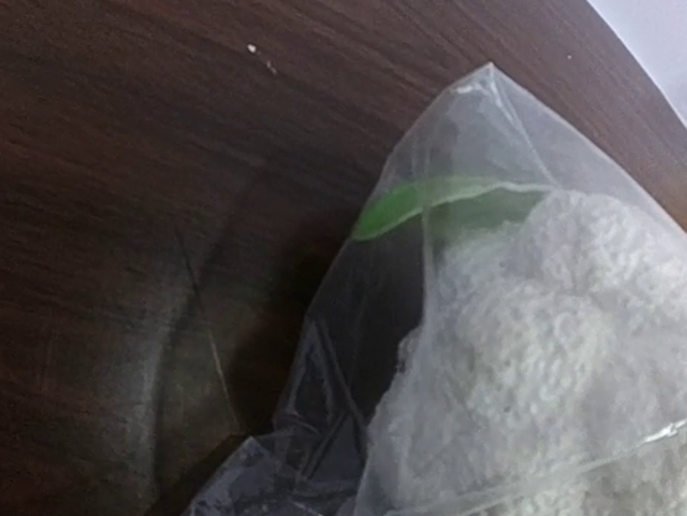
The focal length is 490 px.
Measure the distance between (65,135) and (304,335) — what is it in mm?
87

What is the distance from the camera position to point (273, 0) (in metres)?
0.167

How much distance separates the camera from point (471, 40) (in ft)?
0.781

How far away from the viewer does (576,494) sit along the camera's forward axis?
61mm

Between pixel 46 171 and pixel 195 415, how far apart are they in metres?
0.073

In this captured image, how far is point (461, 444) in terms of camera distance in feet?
0.230

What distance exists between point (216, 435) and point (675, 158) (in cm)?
53.8

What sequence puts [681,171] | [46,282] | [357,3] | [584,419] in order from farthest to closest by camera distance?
[681,171] > [357,3] > [46,282] > [584,419]

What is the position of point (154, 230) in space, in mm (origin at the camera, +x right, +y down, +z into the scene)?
(-50, -8, 124)

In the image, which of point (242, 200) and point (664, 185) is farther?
point (664, 185)

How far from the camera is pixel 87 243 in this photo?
0.112 metres

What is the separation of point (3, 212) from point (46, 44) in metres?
0.051

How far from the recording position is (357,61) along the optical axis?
18.3cm

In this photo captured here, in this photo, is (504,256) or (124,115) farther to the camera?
(124,115)

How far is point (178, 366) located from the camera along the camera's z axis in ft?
0.389

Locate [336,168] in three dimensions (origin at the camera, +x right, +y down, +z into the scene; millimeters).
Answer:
(-2, -30, 164)

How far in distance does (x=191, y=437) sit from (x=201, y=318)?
3.1cm

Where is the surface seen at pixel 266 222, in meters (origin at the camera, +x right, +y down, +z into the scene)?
(-0.023, -0.010, 0.144)

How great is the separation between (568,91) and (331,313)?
0.257 meters

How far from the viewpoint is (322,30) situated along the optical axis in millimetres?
177

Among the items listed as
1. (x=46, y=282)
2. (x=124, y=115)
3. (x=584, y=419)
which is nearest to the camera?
(x=584, y=419)

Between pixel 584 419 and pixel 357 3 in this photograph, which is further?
pixel 357 3

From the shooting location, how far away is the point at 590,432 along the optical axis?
0.063 metres
